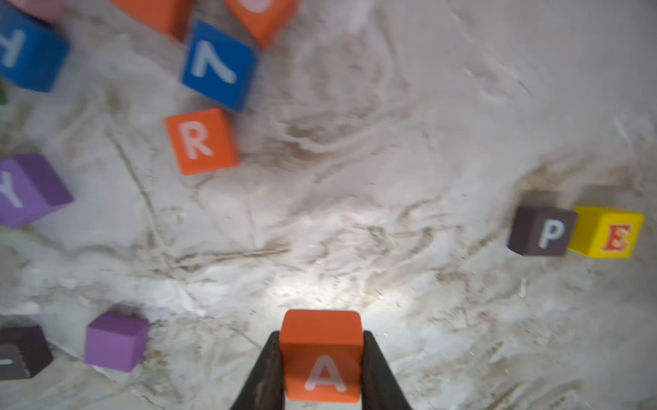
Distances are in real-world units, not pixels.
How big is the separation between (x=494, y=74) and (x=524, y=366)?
0.22 meters

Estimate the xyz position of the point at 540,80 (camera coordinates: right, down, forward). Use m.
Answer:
(0.130, -0.075, 0.139)

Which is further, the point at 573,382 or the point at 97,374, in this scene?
the point at 573,382

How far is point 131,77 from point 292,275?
14.4 cm

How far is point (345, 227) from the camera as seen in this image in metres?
0.16

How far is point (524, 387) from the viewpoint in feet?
0.66

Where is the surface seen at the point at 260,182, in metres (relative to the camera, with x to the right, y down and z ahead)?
(-0.040, -0.018, 0.146)

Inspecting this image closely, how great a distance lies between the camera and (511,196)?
157 mm

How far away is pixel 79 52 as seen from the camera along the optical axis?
0.12 m

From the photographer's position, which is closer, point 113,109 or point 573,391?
point 113,109

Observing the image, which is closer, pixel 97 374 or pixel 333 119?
pixel 333 119

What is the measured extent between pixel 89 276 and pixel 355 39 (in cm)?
22.0

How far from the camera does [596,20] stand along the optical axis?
0.437 feet

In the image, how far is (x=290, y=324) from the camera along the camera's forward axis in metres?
0.09

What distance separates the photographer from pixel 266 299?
166mm

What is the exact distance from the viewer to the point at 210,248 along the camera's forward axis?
0.508 ft

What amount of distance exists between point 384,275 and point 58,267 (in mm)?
220
